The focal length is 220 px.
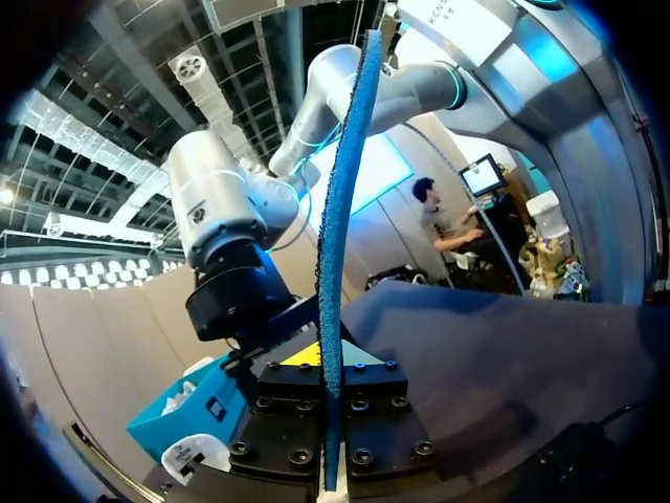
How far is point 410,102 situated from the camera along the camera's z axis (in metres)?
0.296

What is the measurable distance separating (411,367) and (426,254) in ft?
6.156

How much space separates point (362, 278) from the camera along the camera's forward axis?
7.478 feet

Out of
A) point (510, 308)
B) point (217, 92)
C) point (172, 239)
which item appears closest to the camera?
point (510, 308)

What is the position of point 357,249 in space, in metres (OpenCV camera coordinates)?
(0.240, -0.064, 2.221)

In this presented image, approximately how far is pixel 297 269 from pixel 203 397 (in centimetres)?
197.9

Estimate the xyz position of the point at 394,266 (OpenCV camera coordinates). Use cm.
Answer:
(61.3, 10.5, 218.6)

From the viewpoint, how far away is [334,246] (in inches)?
2.59

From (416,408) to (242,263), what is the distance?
0.920 ft

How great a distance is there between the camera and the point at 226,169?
0.212 meters

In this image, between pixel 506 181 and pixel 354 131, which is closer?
pixel 354 131

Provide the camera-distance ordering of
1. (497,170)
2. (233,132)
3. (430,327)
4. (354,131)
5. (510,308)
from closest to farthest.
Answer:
(354,131) < (510,308) < (430,327) < (497,170) < (233,132)

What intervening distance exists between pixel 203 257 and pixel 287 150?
0.443 m

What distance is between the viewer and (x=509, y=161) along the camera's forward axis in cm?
182.2

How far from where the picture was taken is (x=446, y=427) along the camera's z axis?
0.564 feet

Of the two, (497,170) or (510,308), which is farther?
(497,170)

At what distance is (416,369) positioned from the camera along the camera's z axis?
0.316 metres

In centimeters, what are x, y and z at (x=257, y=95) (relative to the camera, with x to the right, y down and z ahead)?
(-175.4, -367.1, 387.9)

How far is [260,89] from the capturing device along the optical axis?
3754 millimetres

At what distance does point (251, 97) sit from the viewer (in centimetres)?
386.5

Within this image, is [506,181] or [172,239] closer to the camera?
[506,181]

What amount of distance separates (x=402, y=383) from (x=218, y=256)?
18.6 centimetres

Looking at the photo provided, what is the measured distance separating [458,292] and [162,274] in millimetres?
2859
